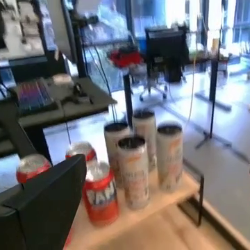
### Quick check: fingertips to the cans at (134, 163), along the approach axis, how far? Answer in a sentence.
Moving straight along its axis, the tool tip reaches the level of the cans at (134, 163) after 0.277 meters.

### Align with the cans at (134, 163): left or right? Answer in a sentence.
With the gripper as reference, the cans at (134, 163) sits to the left.

